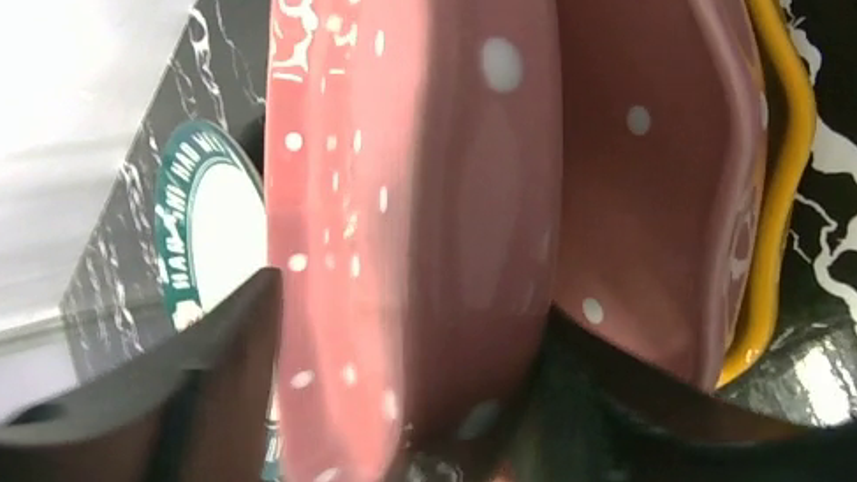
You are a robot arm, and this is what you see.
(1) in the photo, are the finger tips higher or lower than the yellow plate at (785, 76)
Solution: Lower.
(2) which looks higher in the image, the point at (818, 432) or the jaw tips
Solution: The jaw tips.
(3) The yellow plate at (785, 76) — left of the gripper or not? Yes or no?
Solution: No.
